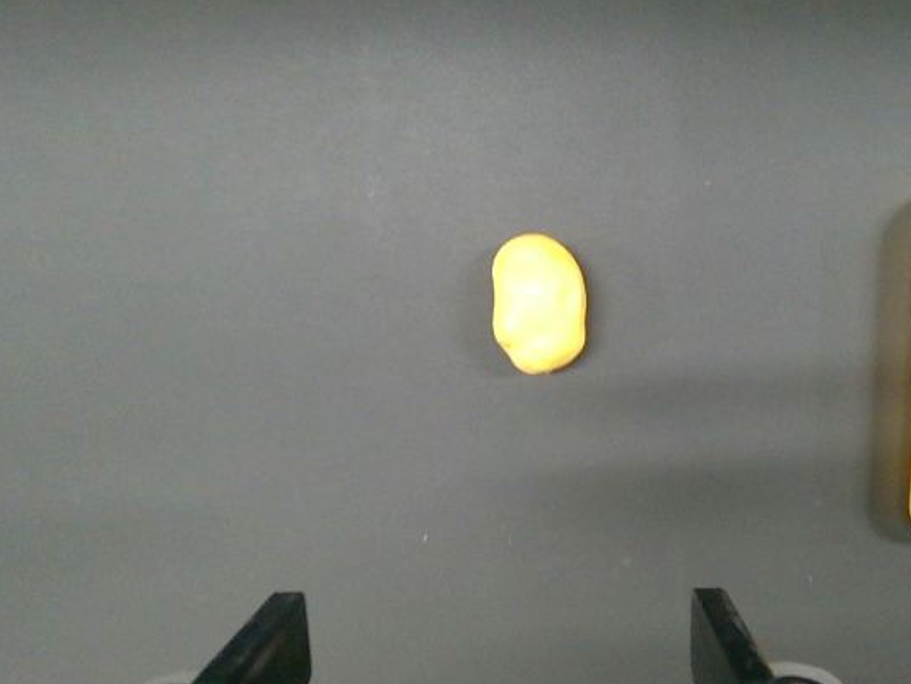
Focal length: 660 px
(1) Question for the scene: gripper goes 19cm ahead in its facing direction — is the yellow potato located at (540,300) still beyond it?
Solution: Yes
